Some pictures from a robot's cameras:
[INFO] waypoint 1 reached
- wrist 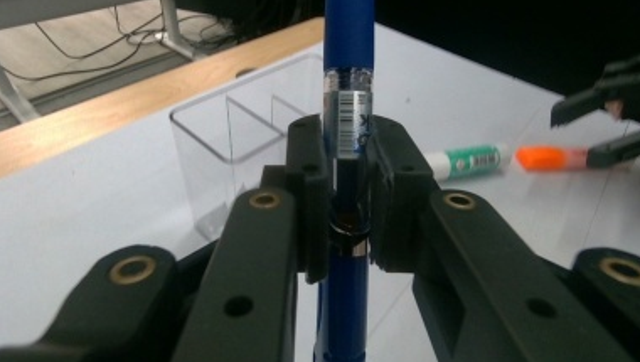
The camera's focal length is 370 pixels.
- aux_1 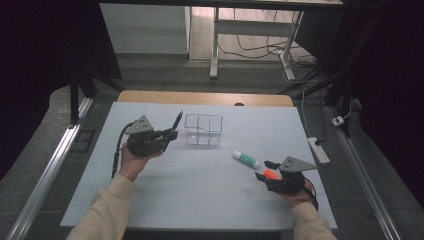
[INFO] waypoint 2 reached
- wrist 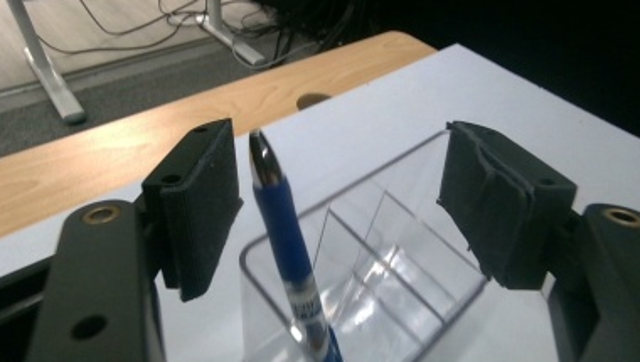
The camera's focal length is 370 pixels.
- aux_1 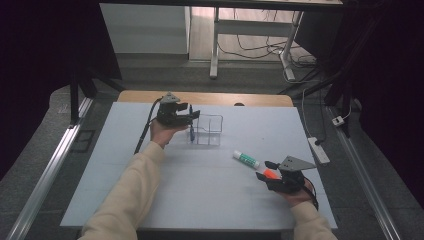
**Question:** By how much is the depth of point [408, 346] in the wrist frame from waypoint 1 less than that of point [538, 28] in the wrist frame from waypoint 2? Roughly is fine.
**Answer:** 70 centimeters

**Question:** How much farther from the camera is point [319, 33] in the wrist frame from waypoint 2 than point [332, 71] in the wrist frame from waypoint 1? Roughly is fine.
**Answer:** 163 centimeters

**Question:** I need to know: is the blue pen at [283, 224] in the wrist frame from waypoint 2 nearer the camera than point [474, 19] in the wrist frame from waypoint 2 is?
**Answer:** yes

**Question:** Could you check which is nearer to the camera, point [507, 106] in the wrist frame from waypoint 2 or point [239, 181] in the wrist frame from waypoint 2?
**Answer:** point [239, 181] in the wrist frame from waypoint 2

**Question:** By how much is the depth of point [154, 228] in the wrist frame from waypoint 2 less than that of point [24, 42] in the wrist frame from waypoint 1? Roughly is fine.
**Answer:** 163 centimeters

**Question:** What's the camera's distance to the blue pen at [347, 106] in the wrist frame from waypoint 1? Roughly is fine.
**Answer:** about 10 centimeters

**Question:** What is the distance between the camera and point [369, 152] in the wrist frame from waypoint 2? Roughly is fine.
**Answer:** about 32 centimeters

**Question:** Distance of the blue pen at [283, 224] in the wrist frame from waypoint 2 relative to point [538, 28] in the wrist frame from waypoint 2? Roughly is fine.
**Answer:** about 107 centimeters

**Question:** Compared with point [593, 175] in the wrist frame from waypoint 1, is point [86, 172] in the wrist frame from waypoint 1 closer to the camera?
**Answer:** yes

